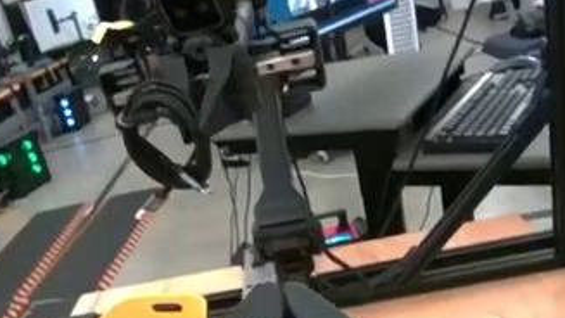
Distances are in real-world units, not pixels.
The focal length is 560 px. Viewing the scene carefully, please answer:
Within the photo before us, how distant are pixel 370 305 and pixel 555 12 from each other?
0.406 metres

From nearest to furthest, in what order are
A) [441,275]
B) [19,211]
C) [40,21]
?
[441,275] < [19,211] < [40,21]

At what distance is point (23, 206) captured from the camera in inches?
163.85

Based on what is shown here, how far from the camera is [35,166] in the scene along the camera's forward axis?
455.6 cm

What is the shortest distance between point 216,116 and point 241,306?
345 millimetres

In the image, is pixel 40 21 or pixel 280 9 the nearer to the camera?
pixel 280 9

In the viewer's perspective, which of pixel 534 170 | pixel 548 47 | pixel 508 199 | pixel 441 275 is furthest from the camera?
pixel 508 199

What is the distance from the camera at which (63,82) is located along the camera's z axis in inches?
229.56

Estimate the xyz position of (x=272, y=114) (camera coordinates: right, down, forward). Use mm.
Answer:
(-16, -59, 781)

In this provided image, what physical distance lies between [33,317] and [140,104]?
97.82 inches

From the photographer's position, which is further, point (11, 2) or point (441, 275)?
point (11, 2)

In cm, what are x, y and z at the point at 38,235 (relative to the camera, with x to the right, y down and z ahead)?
(-159.9, 49.9, 350.3)

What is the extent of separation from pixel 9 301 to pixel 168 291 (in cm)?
229.0

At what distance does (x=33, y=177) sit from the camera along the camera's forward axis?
4.528m

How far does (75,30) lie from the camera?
5.547 meters

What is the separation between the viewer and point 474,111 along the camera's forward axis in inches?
44.26

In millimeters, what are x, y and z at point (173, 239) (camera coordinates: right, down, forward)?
(-608, 446, 3045)

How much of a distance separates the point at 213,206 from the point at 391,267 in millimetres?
2632

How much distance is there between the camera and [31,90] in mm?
5330

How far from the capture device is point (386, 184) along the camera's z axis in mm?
1053

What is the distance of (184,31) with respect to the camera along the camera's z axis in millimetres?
453

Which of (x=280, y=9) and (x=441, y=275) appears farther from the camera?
(x=280, y=9)

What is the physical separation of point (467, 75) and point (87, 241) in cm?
257.8
